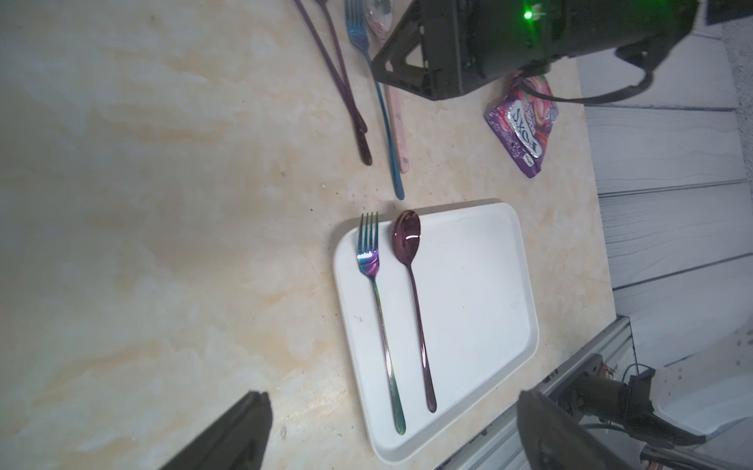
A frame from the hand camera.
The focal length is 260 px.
L/R of the white tray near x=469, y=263 w.r.t. gripper = right
gripper lateral delta to the purple spoon (mm; count right as positive) = 26
the purple spoon depth along approach from fingertips (mm) = 180
approach-axis distance from fingertips to the white tray (mm) = 231
